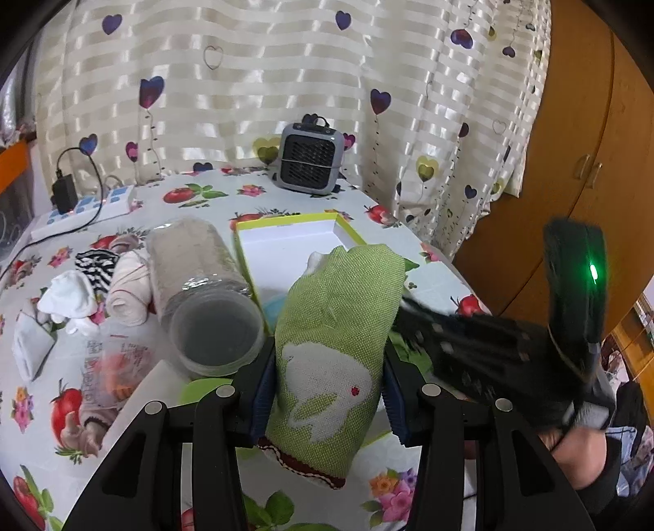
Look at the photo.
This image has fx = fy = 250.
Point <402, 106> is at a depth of 451 mm.
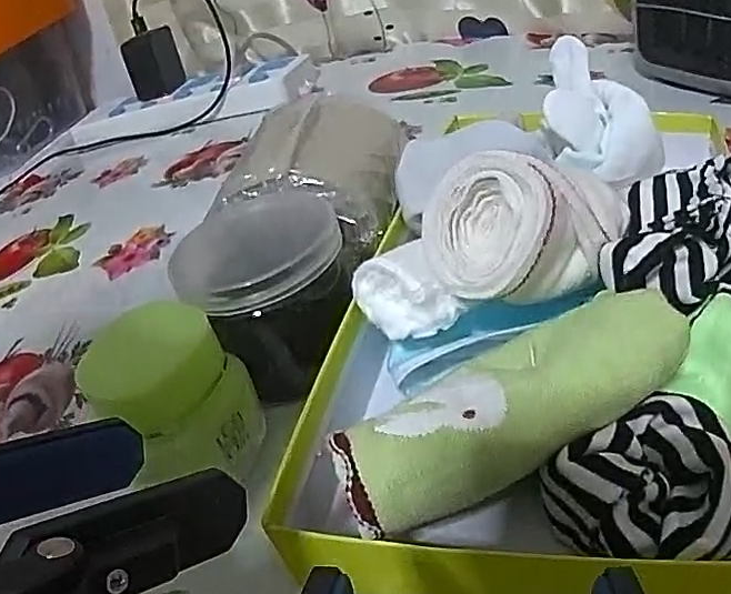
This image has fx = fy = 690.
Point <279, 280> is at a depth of 245 mm.
